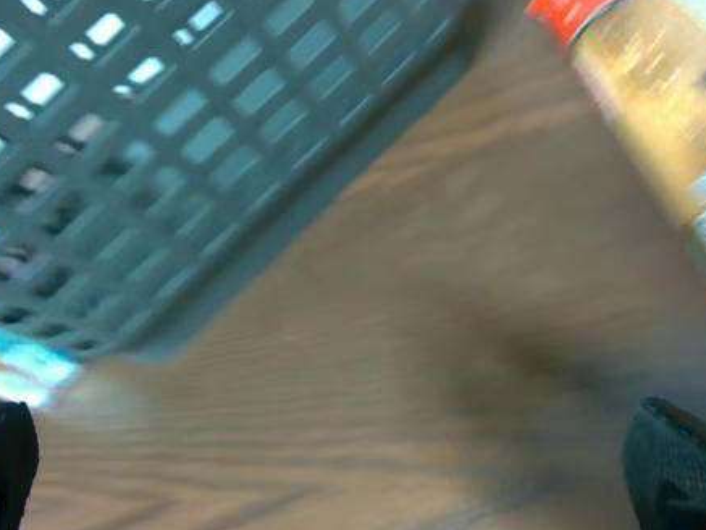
- deeper object, pixel (315, 238) vs pixel (677, 333): Pixel (315, 238)
- pixel (176, 248) observed depth: 11.8 inches
- farther from viewpoint pixel (385, 493) vs pixel (601, 110): Pixel (601, 110)
- pixel (572, 4) distance from lens: 11.4 inches
- pixel (677, 333) → pixel (601, 110) length: 5.2 inches
- pixel (176, 248) distance from pixel (315, 238): 3.3 inches
- measured depth of pixel (336, 251): 12.5 inches
